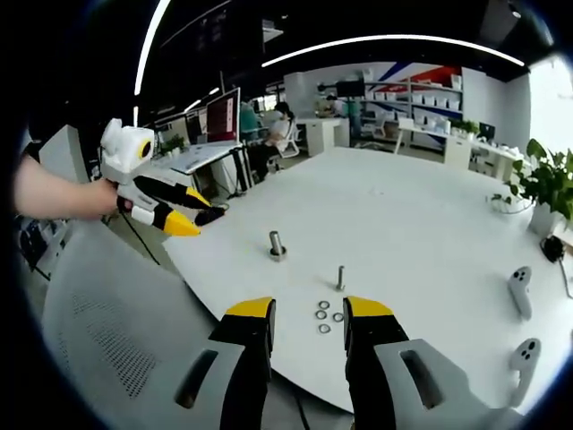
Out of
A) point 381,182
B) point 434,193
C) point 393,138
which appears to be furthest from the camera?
point 393,138

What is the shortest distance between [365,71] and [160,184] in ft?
19.980

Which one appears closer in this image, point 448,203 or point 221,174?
point 448,203

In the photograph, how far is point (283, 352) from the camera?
22.0 centimetres

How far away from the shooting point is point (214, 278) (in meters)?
0.356

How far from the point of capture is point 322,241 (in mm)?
426

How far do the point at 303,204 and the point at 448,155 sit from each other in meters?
2.736

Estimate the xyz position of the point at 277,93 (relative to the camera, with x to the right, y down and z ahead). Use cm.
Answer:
(-83.2, -411.0, 546.8)

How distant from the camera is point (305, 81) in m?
5.213

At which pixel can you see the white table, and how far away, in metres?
[421,215], 0.462 metres

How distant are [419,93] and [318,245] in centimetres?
549.5

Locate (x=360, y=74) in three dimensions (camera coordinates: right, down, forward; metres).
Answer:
(1.733, -4.127, 4.285)

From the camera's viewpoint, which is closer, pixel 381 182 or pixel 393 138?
pixel 381 182

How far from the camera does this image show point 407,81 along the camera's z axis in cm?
361.4

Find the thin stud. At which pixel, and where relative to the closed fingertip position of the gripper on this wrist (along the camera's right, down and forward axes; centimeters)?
[340, 277], offset (5.2, 4.5, 16.2)

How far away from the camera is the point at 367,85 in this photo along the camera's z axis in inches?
172.89

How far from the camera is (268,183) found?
770 millimetres

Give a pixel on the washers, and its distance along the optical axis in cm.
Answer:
(321,314), 27.1 cm

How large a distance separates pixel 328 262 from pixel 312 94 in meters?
6.372

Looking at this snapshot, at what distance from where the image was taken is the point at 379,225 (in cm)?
45.3
